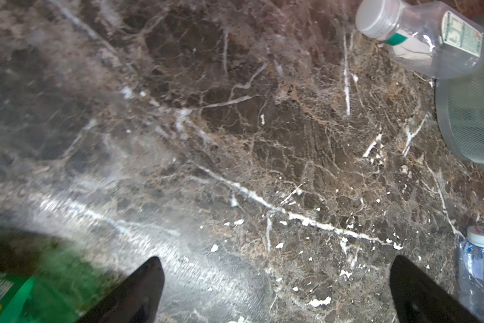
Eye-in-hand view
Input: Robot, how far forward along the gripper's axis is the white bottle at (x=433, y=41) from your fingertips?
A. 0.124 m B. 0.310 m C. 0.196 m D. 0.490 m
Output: C
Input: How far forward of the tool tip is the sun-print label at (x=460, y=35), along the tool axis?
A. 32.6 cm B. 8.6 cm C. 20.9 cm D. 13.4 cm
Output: C
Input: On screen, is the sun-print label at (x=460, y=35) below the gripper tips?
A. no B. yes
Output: A
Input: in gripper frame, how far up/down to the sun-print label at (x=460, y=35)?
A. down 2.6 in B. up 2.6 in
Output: B
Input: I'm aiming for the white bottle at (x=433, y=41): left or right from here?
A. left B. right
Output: B
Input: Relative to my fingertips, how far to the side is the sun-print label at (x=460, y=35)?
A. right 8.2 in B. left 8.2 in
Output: A
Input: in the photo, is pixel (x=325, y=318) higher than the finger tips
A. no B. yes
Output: A
